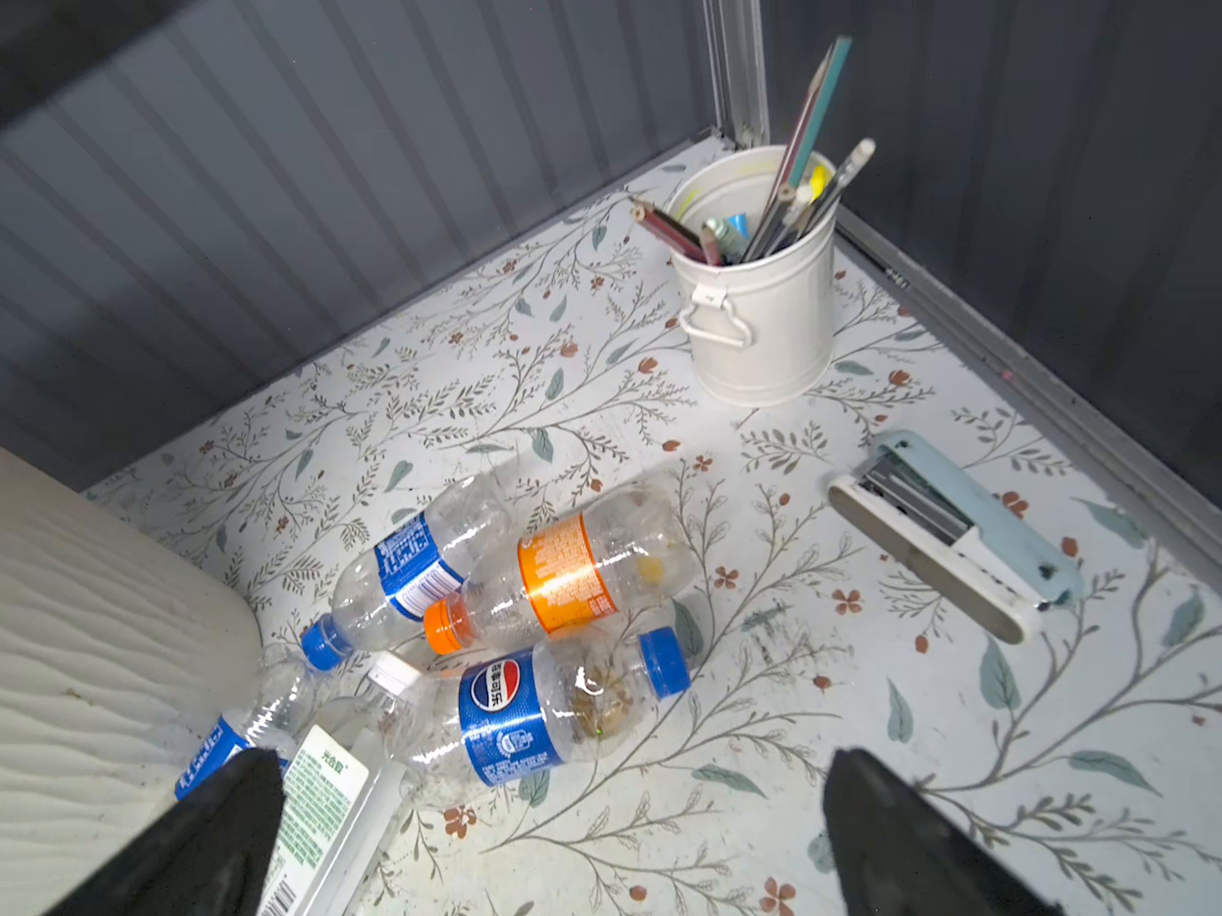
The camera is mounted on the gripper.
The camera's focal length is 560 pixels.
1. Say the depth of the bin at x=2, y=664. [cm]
26.1 centimeters
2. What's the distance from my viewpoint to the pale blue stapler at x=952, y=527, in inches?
10.6 inches
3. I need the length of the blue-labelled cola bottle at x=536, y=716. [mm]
152 millimeters
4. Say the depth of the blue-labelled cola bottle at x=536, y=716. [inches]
10.5 inches
